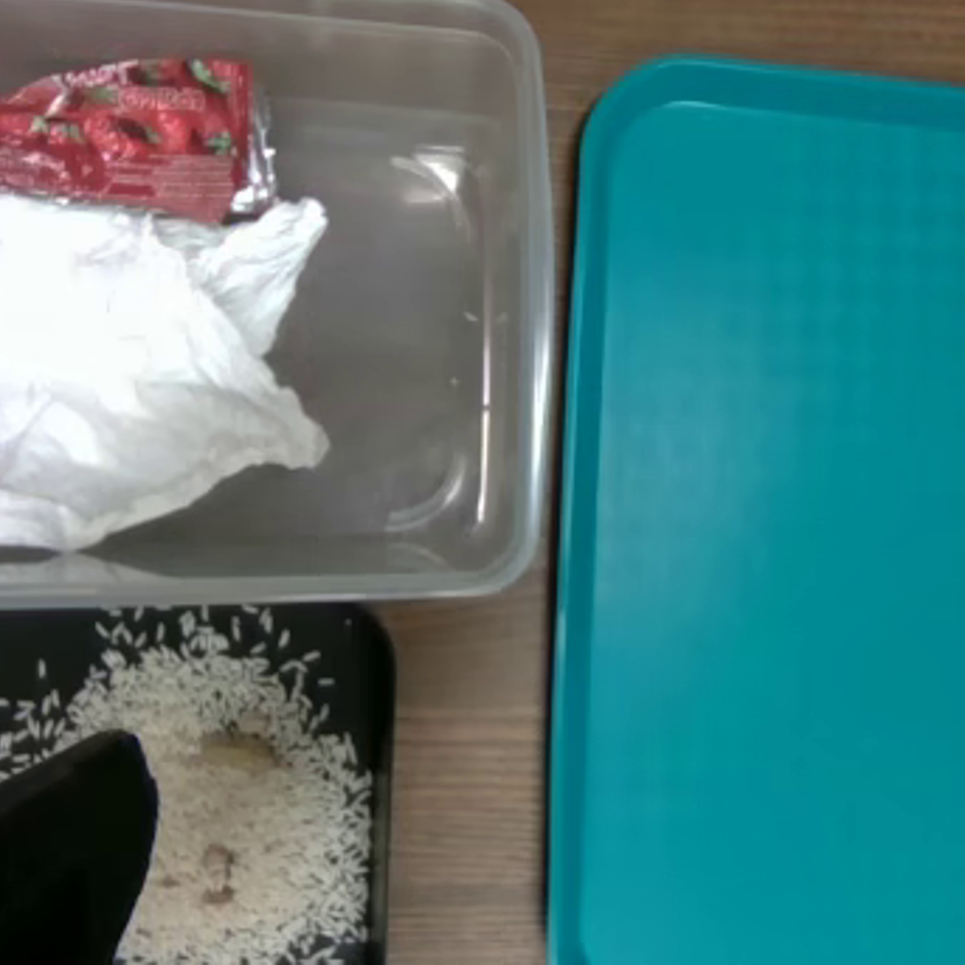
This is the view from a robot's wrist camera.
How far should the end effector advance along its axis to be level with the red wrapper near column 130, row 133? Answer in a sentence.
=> Along where the gripper points, the separation between its tips and the red wrapper near column 130, row 133 is 26.9 cm.
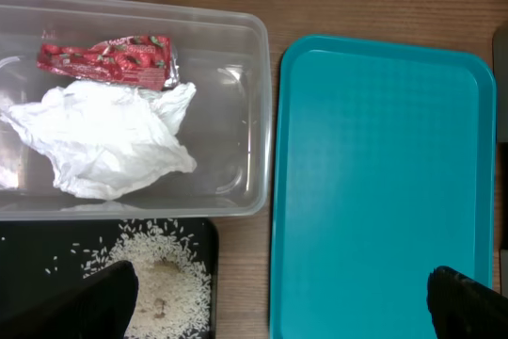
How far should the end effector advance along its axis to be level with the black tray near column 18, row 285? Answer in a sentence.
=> Along where the gripper points, the separation between its tips and the black tray near column 18, row 285 is 17.2 cm.
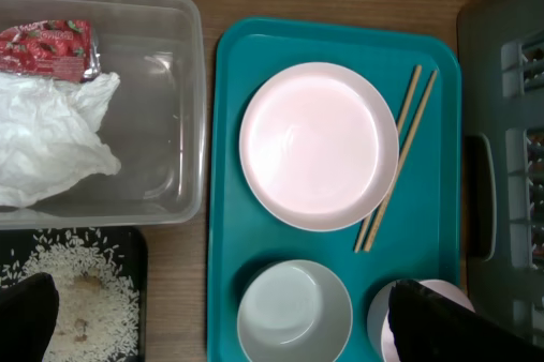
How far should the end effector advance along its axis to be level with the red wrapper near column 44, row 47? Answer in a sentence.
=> Along where the gripper points, the separation between its tips and the red wrapper near column 44, row 47 is 26.7 cm.
